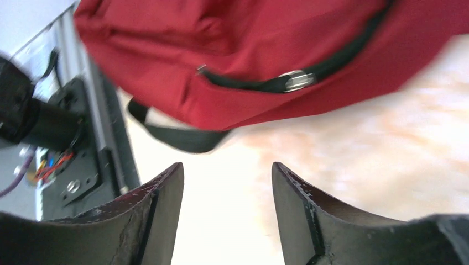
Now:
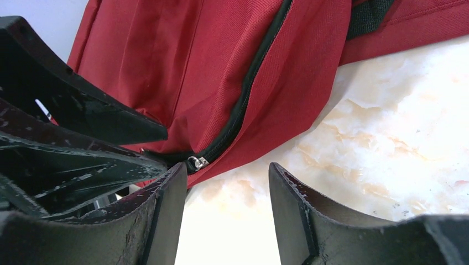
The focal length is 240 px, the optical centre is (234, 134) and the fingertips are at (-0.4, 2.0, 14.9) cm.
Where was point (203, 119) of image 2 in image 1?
[317, 35]
